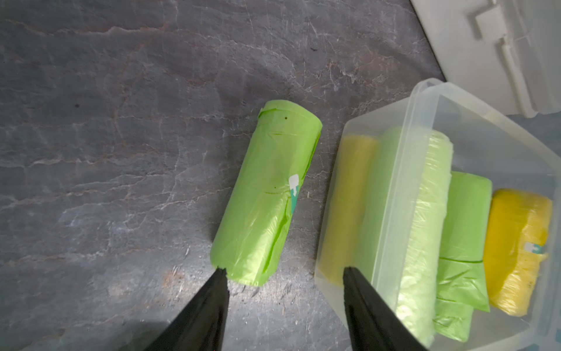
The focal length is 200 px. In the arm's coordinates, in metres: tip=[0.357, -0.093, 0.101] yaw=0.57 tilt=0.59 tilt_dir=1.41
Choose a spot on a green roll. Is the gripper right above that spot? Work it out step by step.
Green roll: at (248, 244)
Spot straight below the gripper: (257, 247)
Offset right in the image ≈ -0.006 m
Offset up in the image ≈ 0.002 m
Image right, in the arm's axes = (cos(yaw), sin(yaw)) = (cos(0.57), sin(0.57)) = (0.842, 0.540)
Image up, in the arm's axes = (-sin(yaw), cos(yaw)) = (-0.540, 0.842)
Move = offset right * image right + offset up * image up = -0.006 * (0.842, 0.540) + 0.002 * (-0.540, 0.842) = (-0.006, -0.002) m
Goal = tip + move = (0.357, -0.093) + (-0.006, -0.002) = (0.351, -0.095) m
Distance to move = sqrt((-0.006)^2 + (-0.002)^2) = 0.006 m
Lined up (within 0.02 m)? 0.006 < 0.02, so yes
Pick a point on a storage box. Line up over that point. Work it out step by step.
Storage box: at (497, 151)
Spot straight below the gripper: (257, 247)
Offset right in the image ≈ 0.275 m
Offset up in the image ≈ 0.065 m
Image right, in the arm's axes = (cos(yaw), sin(yaw)) = (cos(0.57), sin(0.57)) = (0.842, 0.540)
Image up, in the arm's axes = (-sin(yaw), cos(yaw)) = (-0.540, 0.842)
Move = offset right * image right + offset up * image up = 0.275 * (0.842, 0.540) + 0.065 * (-0.540, 0.842) = (0.196, 0.203) m
Goal = tip + move = (0.357, -0.093) + (0.196, 0.203) = (0.553, 0.110) m
Distance to move = sqrt(0.196^2 + 0.203^2) = 0.282 m
Lined up already (within 0.02 m)? 0.282 >= 0.02, so no
